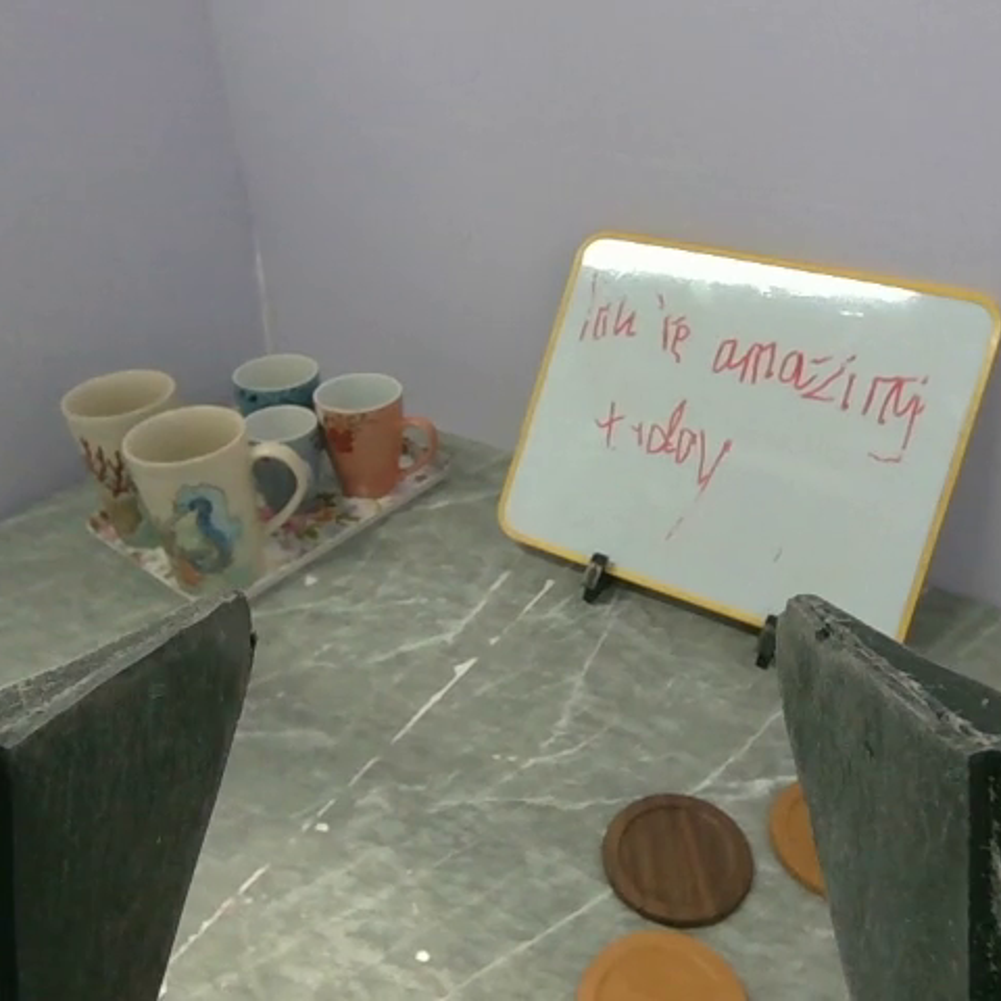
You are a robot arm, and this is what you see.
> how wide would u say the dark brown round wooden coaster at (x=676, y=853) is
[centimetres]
8.9 centimetres
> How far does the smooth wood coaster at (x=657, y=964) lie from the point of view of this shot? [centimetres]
48.9 centimetres
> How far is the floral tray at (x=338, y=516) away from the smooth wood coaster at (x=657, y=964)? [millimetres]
510 millimetres
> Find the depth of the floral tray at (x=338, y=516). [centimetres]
85.9 centimetres
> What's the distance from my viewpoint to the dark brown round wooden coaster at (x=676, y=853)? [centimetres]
54.6 centimetres
